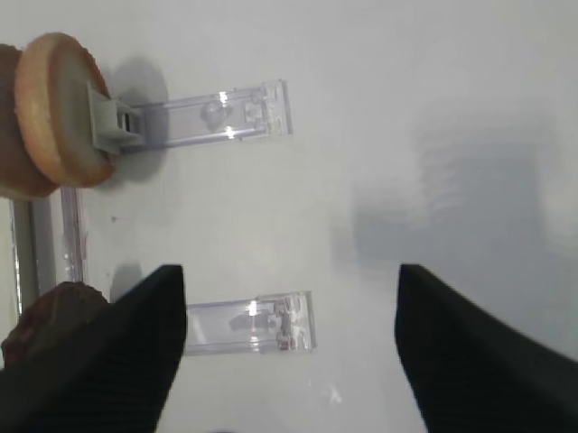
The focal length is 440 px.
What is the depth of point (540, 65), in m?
0.280
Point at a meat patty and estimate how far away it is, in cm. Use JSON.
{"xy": [54, 316], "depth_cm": 25.4}
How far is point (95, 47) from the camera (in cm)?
33.3
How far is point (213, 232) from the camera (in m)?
0.313
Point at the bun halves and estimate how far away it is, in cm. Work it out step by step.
Pixel: (50, 113)
Edge pixels: (57, 33), (68, 185)
Apparent size = √((68 − 57)² + (185 − 33)²) = 152 px
Actual size ≈ 8.7 cm
Distance from the camera = focal length × actual size / apparent size = 440 × 8.7 / 152 = 25.2 cm
